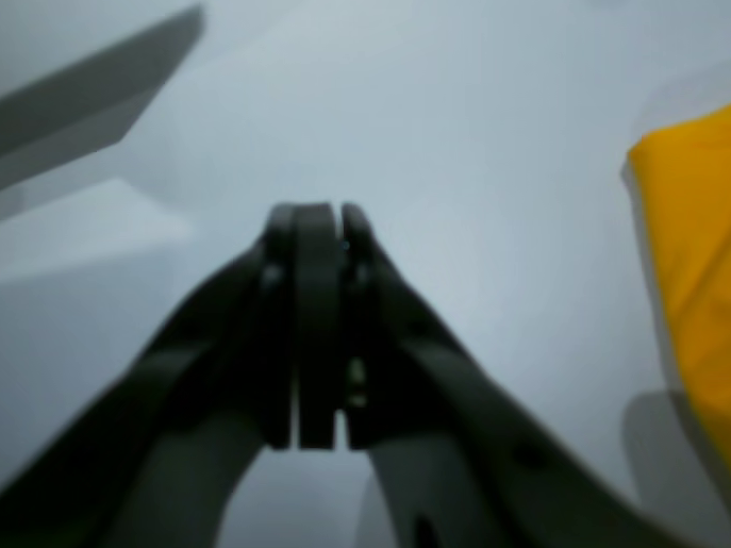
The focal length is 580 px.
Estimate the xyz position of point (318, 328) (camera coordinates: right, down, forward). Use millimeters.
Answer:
(-8, 9, 93)

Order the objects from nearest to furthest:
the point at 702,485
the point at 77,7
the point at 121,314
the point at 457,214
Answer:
1. the point at 702,485
2. the point at 457,214
3. the point at 121,314
4. the point at 77,7

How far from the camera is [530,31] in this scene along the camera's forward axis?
278 millimetres

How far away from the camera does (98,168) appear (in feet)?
1.356

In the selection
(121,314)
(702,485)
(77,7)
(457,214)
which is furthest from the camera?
(77,7)

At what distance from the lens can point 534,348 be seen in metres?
0.247

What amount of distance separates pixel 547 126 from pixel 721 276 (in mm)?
94

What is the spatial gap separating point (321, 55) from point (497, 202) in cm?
14.7

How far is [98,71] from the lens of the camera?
1.457ft

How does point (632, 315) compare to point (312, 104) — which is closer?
point (632, 315)

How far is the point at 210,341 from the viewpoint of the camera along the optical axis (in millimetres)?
80

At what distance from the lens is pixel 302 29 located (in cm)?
35.2

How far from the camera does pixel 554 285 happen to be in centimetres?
24.8

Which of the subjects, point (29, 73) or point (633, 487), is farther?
point (29, 73)

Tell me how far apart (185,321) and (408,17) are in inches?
10.92

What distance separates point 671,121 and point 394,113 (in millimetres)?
127

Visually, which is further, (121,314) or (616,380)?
(121,314)

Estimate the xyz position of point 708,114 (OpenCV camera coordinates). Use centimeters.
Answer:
(13.1, -6.2, 23.5)

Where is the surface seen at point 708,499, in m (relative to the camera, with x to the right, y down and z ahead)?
(0.116, 0.077, 0.209)

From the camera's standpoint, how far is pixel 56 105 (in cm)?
45.8

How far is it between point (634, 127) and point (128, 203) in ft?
1.015

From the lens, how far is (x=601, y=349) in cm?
23.5

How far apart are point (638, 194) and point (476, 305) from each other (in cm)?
7.9
